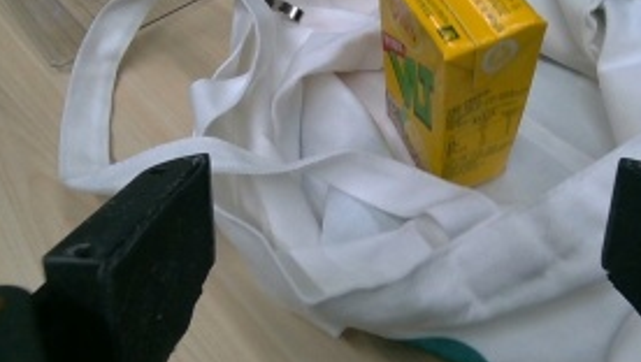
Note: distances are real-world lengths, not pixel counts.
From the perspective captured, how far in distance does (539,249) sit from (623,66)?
128mm

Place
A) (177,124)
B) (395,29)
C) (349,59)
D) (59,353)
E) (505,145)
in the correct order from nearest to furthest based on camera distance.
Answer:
(59,353) < (395,29) < (505,145) < (349,59) < (177,124)

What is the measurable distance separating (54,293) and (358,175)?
0.170 m

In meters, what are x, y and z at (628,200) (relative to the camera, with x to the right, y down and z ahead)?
(0.055, 0.004, 0.087)

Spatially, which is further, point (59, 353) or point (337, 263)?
point (337, 263)

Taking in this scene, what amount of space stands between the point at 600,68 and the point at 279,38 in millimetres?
178

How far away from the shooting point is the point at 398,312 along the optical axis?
182 millimetres

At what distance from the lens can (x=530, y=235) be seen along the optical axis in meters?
0.180

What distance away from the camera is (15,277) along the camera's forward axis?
24.6cm

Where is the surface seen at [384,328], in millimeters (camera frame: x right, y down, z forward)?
(24, 54, 190)

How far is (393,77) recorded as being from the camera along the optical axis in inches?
9.47

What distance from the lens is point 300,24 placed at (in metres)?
0.305

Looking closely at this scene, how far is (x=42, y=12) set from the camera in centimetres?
28.9

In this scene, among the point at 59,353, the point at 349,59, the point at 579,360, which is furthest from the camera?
the point at 349,59

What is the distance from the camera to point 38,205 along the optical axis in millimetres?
266

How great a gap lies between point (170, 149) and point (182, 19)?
152mm

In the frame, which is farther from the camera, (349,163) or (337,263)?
(349,163)

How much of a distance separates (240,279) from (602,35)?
8.74 inches

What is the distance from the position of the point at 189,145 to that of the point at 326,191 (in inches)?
2.54

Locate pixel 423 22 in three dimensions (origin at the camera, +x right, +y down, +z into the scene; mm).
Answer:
(37, -57, 174)

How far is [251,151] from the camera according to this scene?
238mm

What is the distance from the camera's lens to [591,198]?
0.174 meters
